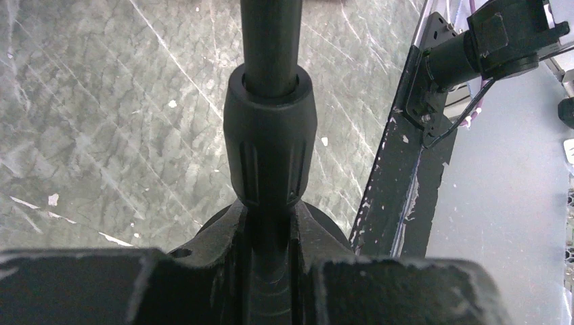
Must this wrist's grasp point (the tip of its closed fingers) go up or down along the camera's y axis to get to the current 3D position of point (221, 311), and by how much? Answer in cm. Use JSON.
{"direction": "down", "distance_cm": 2.1}

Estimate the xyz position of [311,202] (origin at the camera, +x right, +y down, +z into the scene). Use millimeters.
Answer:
(26, 40, 304)

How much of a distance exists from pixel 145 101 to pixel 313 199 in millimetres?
181

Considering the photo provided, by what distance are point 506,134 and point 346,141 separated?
37.1 cm

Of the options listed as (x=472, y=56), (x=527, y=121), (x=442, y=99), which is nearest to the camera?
(x=472, y=56)

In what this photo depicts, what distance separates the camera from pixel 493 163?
18.89 inches

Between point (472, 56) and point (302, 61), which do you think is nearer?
point (302, 61)

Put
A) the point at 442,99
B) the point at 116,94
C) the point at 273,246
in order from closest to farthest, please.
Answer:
the point at 273,246, the point at 116,94, the point at 442,99

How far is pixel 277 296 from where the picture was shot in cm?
13.9

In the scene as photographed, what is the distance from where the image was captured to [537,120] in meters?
0.59

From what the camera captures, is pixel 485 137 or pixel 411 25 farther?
pixel 485 137

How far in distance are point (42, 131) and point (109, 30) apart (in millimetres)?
96

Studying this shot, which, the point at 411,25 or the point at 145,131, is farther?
the point at 411,25

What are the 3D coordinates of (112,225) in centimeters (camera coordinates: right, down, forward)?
(-13.1, 4.6, 21.8)

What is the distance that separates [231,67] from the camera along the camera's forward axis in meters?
0.28

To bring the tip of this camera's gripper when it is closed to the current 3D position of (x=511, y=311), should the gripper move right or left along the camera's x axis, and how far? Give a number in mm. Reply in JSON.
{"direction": "right", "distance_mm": 30}

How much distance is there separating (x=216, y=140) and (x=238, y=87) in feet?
0.63

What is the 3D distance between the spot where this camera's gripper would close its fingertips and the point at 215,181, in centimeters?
12.4

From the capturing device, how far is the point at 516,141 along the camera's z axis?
20.81 inches

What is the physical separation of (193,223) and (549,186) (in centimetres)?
68.1

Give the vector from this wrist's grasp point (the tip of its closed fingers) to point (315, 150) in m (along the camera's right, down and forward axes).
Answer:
(0.038, -0.032, 0.166)

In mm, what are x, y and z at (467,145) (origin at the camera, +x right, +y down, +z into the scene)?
(280, -29, 449)

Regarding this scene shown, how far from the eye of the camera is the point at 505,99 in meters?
0.53

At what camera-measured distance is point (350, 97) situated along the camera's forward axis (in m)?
0.35

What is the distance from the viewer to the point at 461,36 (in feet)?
1.22

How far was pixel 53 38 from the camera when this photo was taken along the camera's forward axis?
216 millimetres

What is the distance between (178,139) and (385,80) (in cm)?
27.6
